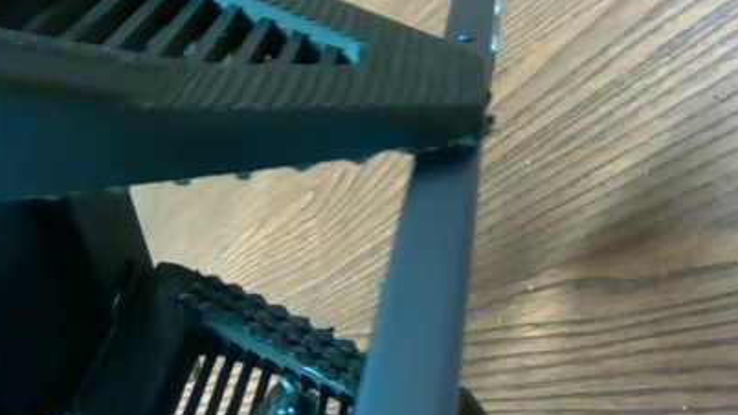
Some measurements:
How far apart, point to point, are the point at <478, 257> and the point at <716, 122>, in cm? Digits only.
11.1
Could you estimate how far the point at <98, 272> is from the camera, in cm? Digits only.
12.7
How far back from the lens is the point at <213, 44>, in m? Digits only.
0.069
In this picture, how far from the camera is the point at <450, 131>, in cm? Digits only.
6.3
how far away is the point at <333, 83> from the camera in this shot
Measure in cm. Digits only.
6.1
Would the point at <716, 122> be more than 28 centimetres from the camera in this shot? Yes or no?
No.
